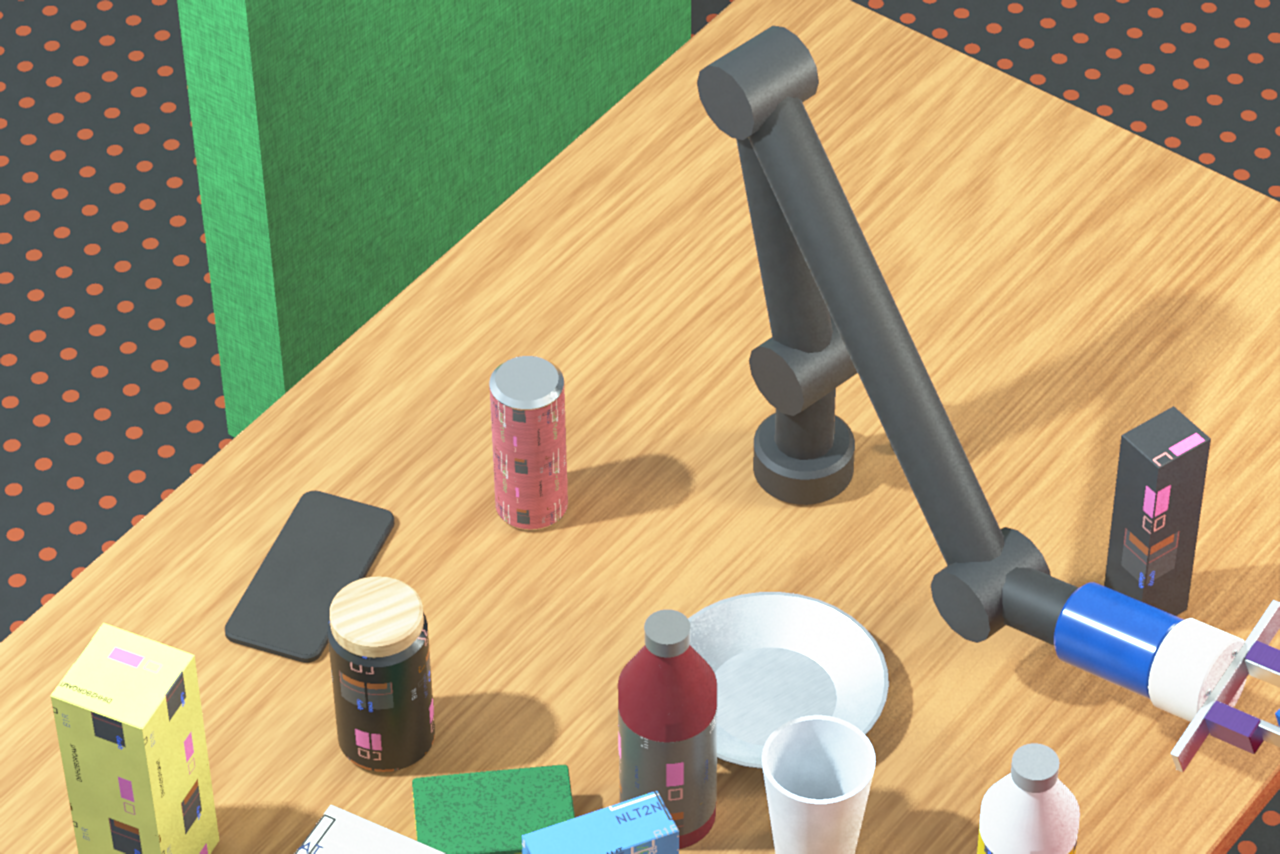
The box located at x=1157, y=511 to the bottle located at x=1029, y=808, how far (metres)? Format: JSON
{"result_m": 0.29}
Would the bottle located at x=1029, y=808 be more than 2 m from the camera in this shot? Format: JSON
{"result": true}
depth from camera for the box located at x=1157, y=511
(in metres) Format: JSON
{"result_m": 2.71}
